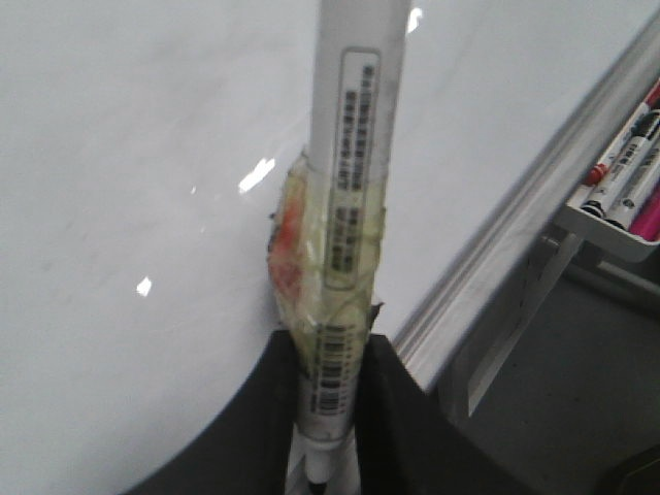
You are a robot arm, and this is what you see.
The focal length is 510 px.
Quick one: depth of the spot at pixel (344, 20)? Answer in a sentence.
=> Measured from the camera, the spot at pixel (344, 20) is 2.8in away.
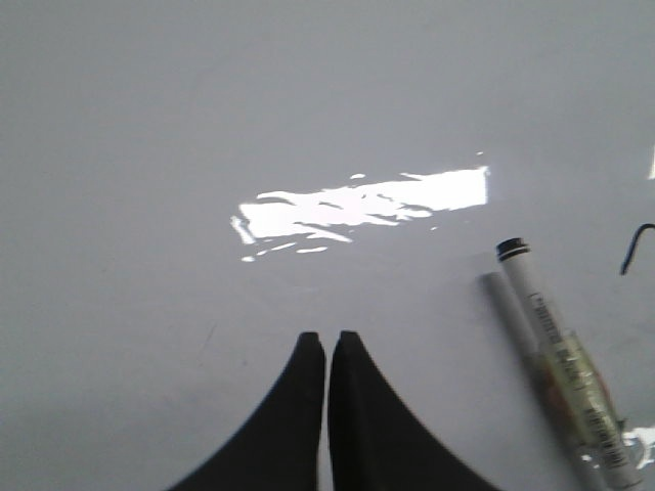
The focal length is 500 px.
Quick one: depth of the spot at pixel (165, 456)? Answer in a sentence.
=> Measured from the camera, the spot at pixel (165, 456) is 8.1in away.
